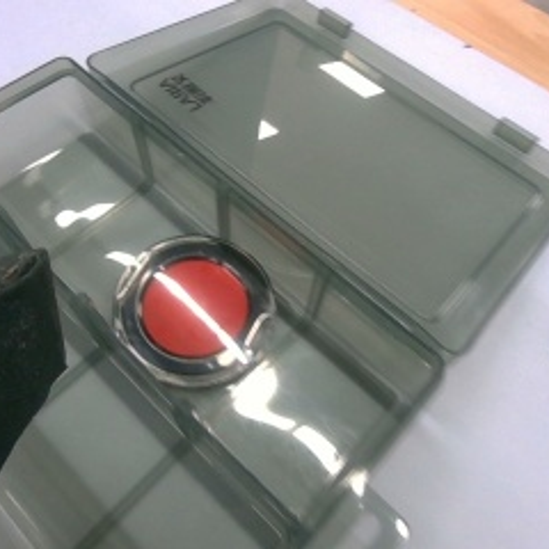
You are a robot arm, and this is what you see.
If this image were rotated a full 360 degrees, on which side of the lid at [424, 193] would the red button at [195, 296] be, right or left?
Left

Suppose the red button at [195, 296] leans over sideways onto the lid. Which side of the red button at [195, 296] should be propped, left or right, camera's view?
Right

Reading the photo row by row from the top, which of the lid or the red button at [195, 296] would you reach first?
The lid

